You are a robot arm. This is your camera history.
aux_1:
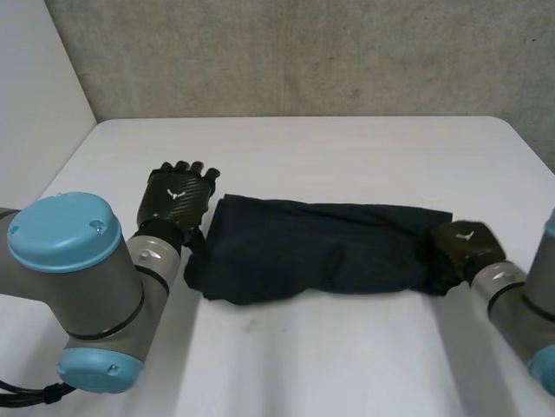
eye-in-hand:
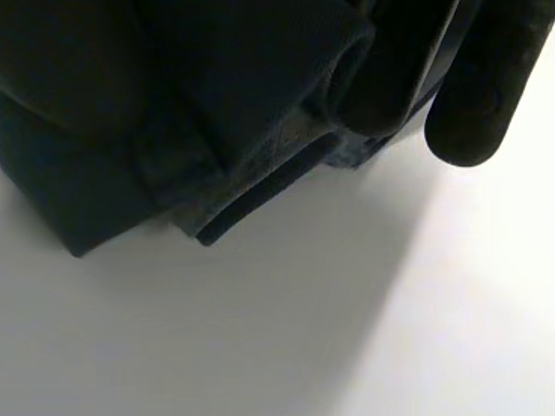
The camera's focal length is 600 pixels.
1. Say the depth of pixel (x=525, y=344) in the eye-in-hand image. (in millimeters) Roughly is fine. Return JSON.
{"result_mm": 202}
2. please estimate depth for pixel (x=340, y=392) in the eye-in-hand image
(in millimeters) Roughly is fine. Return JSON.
{"result_mm": 161}
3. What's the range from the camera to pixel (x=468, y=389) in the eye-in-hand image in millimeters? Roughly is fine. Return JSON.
{"result_mm": 182}
